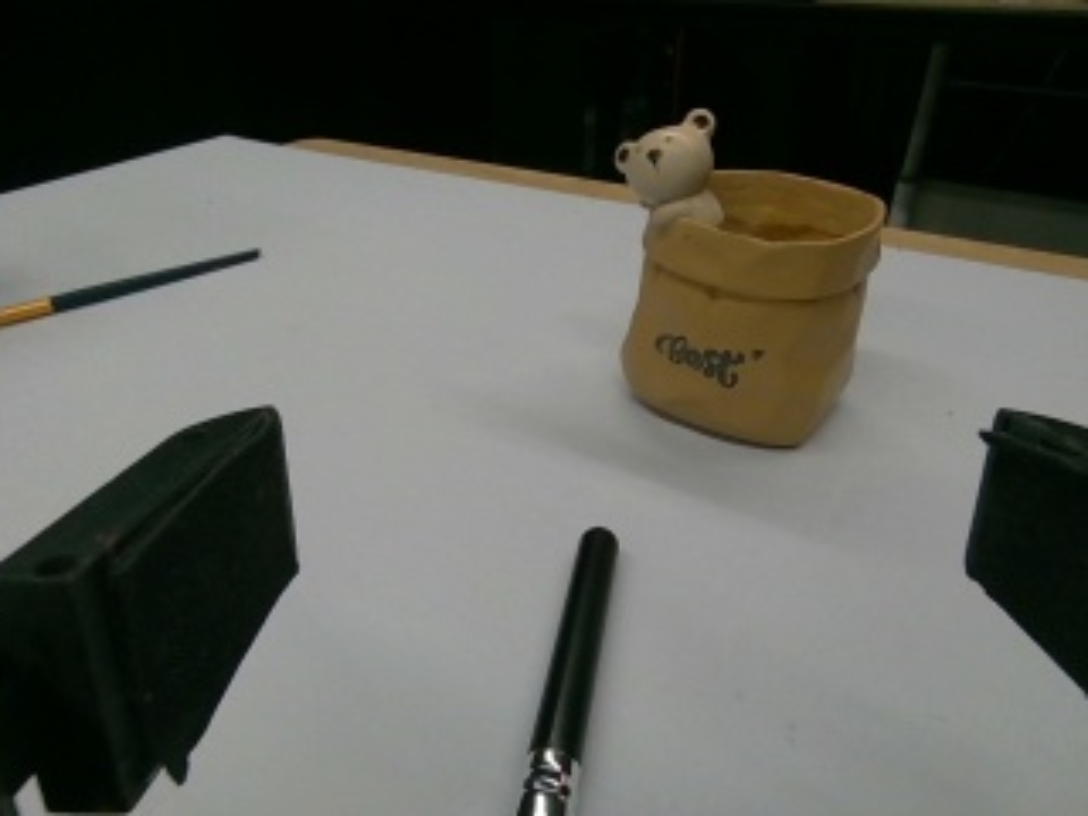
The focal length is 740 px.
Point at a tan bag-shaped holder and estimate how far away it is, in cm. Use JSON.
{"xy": [736, 355], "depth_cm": 24.0}
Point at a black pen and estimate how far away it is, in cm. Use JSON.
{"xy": [555, 742], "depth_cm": 15.6}
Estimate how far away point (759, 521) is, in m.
0.228
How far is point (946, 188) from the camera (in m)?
1.529
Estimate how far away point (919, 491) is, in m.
0.239
